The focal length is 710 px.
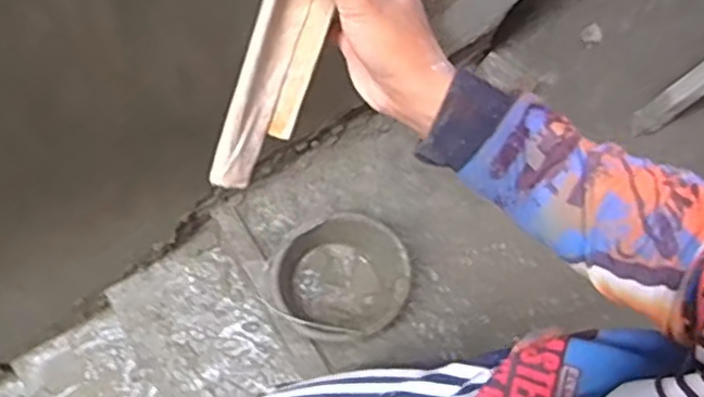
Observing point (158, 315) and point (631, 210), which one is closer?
point (631, 210)

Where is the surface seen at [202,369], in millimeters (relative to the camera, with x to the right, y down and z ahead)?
(-331, 378, 1531)

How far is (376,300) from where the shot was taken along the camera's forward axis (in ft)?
4.753

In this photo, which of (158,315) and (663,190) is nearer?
(663,190)

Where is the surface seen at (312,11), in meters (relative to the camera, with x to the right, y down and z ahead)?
(-0.027, -0.121, 0.470)

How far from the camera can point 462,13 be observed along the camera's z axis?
1311 millimetres

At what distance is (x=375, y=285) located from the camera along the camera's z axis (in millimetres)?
1461

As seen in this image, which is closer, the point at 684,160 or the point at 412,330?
the point at 412,330

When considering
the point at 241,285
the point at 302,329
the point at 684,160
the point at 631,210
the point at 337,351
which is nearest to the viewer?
the point at 631,210

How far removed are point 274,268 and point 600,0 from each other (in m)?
1.013

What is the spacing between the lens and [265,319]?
157.3 centimetres

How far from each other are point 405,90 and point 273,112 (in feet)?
0.341

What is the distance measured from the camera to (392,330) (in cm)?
145.3

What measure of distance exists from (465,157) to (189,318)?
1218mm

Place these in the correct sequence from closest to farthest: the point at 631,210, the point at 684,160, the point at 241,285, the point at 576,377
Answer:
the point at 631,210
the point at 576,377
the point at 241,285
the point at 684,160

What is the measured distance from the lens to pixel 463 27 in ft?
4.535

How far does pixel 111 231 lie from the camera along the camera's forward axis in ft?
4.080

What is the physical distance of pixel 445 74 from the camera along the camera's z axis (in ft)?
1.468

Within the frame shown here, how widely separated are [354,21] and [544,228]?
6.99 inches

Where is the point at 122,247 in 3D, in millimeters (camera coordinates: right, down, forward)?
(-457, 97, 1375)

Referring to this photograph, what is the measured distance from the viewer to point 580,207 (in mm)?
443

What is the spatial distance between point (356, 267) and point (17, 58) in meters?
0.876

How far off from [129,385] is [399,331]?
2.296 feet
